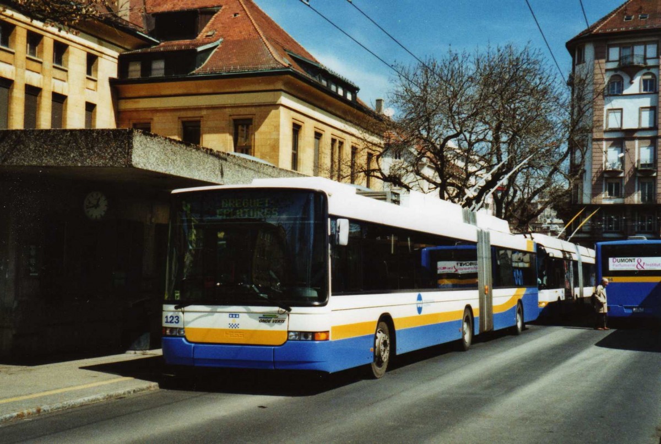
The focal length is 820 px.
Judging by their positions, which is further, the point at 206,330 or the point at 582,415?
the point at 206,330

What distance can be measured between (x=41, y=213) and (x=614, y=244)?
58.0 feet

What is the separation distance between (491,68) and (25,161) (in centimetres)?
2474

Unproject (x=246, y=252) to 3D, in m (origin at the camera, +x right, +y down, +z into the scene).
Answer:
(-1.08, 0.39, 10.48)

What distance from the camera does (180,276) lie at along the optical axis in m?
10.9

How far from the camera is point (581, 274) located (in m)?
36.0

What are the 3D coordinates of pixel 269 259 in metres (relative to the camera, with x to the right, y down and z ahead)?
(-0.77, 0.47, 10.34)

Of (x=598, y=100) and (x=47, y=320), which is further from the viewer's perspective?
(x=598, y=100)

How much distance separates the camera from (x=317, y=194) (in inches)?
412

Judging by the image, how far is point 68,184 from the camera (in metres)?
15.3

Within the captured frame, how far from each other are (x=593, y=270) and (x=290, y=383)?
31.3 m

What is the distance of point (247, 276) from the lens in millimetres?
10484

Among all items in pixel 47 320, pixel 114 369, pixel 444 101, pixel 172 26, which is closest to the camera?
pixel 114 369

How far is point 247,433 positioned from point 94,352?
861 centimetres

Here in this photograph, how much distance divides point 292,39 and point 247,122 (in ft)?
32.1

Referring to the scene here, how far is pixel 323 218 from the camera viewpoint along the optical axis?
1041 centimetres

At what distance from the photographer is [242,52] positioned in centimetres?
3978

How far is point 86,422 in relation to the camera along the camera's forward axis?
8.39m

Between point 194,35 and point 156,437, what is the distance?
37.9 metres

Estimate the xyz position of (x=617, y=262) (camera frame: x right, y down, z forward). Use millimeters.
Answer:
(8829, 1244, 25125)

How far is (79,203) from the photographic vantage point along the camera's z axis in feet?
52.2

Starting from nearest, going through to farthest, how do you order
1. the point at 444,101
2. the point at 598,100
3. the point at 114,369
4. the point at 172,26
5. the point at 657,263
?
the point at 114,369, the point at 657,263, the point at 444,101, the point at 172,26, the point at 598,100

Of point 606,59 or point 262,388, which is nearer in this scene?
point 262,388
